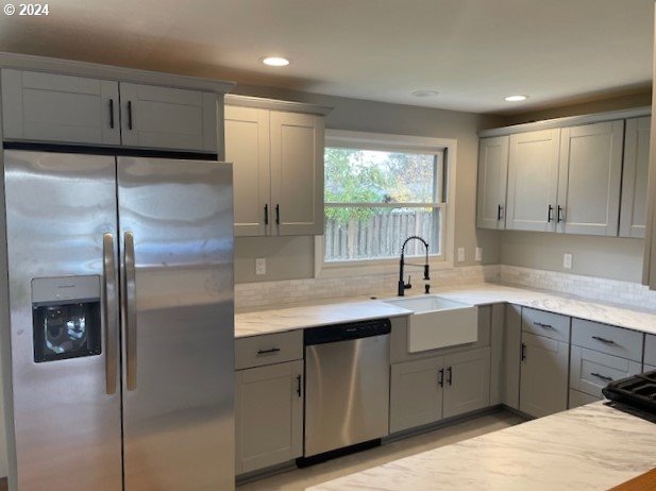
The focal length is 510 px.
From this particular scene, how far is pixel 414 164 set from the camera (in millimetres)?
4156

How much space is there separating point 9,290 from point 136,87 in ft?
3.35

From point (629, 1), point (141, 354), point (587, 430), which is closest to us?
point (587, 430)

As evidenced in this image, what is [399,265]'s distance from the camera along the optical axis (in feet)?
13.1

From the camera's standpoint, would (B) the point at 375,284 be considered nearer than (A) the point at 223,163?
No

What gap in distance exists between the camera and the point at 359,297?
3.78 metres

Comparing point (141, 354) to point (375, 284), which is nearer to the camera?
point (141, 354)

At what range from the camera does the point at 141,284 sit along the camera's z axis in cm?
222

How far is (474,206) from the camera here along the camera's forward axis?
442 centimetres

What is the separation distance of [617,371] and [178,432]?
2.51m

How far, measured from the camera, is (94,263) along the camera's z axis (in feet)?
6.93

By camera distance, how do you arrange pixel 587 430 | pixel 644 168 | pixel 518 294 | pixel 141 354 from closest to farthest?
pixel 587 430, pixel 141 354, pixel 644 168, pixel 518 294

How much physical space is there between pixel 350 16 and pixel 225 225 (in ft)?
3.51

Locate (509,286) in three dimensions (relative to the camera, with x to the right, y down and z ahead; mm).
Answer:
(1566, 353, 4367)

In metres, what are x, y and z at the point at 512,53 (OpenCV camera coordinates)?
(0.93, -0.97, 2.56)

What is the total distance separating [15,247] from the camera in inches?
78.7

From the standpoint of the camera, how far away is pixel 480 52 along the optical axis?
8.35 ft

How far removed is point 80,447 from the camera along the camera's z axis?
2176mm

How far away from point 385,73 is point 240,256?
4.83ft

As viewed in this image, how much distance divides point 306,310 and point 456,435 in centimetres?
136

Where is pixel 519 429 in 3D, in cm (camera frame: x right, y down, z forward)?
(61, 58, 160)

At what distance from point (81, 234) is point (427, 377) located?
91.6 inches
